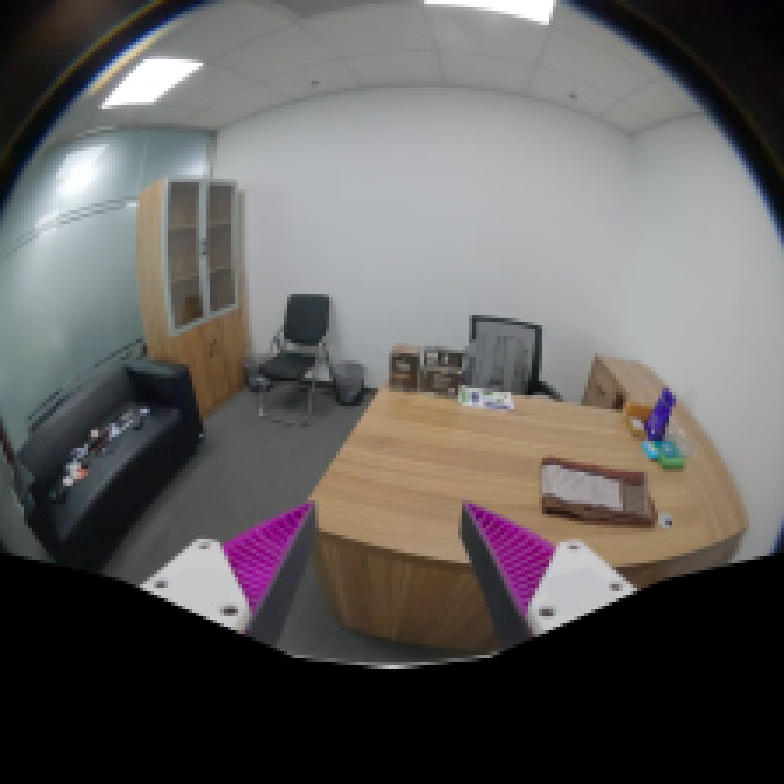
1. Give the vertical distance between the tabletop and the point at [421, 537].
~0.0 centimeters
